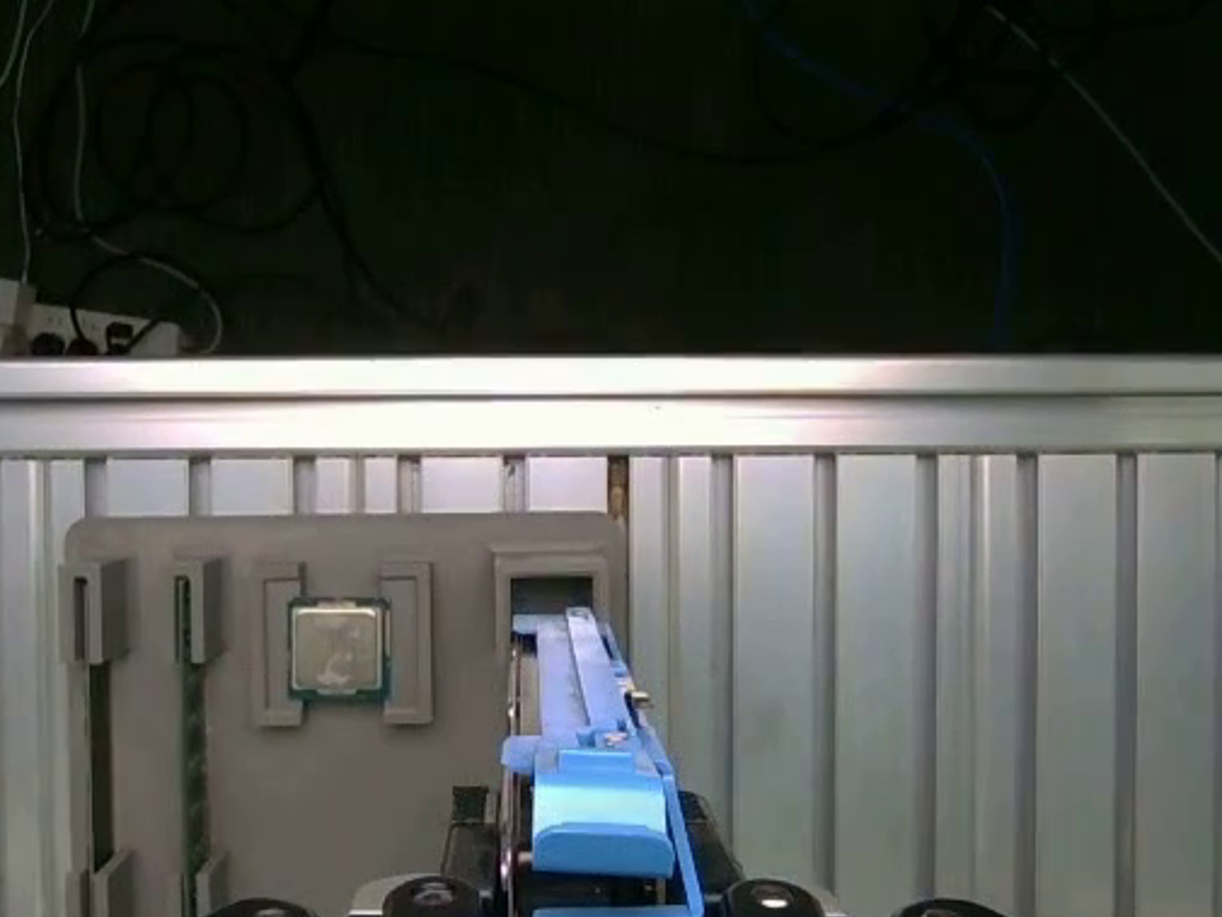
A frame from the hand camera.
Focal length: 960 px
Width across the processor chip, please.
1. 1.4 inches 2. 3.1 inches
1
